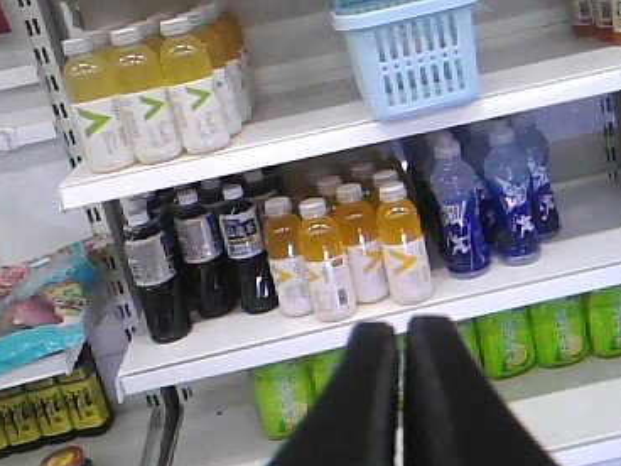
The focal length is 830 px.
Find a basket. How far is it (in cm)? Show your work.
Location: (404, 19)
Endpoints: (350, 53), (471, 24)
Size in the image = √((471 - 350)² + (53 - 24)²) = 124 px
Actual size ≈ 16.6 cm
Distance from the camera = focal length · actual size / size in the image = 830 · 16.6 / 124 = 111.1 cm
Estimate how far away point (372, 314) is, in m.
1.26
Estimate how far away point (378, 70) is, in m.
1.11
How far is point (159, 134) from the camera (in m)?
1.14
